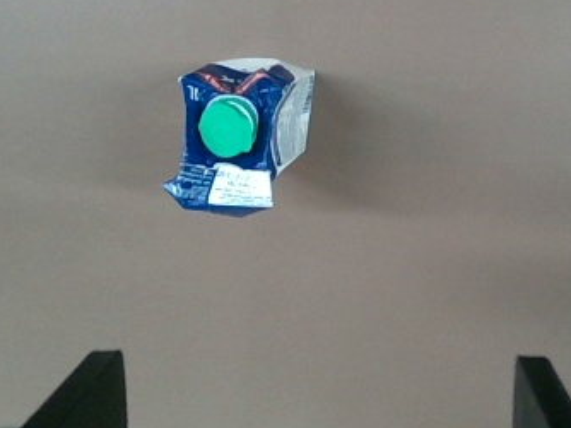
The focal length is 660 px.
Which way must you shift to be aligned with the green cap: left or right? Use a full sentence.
Relative to my fingers, the green cap is on my left.
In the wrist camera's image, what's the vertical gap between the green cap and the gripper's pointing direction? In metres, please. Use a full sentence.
The up/down offset of the green cap from the tool axis, in the gripper frame, is 0.043 m up.
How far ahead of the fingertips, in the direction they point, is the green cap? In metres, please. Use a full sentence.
For the fingertips to be even with the green cap, the arm must advance 0.201 m.
